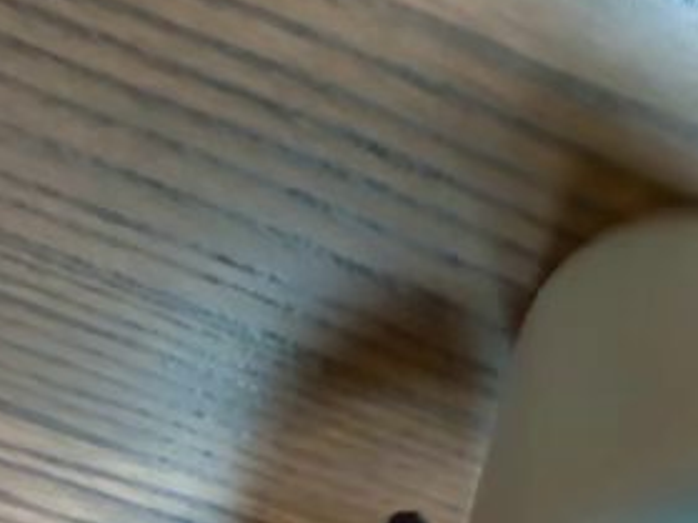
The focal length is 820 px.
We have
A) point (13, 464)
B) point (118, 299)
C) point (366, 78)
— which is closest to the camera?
point (366, 78)

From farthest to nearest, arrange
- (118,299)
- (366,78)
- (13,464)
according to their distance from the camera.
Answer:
(13,464)
(118,299)
(366,78)

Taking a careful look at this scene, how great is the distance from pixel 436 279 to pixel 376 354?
20 mm

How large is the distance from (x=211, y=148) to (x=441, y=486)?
8.1cm

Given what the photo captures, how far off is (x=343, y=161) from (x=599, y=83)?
0.04m

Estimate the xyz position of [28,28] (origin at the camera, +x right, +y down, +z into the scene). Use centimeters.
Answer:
(-5.0, -3.7, 13.7)

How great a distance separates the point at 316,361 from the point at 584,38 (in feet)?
0.25

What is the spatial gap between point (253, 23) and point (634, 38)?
0.196ft

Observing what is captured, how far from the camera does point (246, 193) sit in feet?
0.47

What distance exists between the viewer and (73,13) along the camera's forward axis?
0.13m

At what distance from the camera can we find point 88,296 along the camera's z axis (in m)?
0.16

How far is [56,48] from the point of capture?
0.451ft

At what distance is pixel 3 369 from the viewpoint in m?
0.17

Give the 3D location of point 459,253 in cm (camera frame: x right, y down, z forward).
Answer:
(2.0, -0.1, 14.3)

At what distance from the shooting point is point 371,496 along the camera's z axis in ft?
0.56

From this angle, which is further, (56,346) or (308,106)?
(56,346)

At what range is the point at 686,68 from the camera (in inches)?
4.83

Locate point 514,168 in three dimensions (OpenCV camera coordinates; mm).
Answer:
(28, -16, 134)

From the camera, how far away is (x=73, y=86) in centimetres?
14.0

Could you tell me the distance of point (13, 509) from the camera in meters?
0.18

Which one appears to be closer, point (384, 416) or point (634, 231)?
point (634, 231)

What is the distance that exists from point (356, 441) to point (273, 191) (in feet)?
0.18

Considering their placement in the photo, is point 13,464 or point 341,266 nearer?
point 341,266
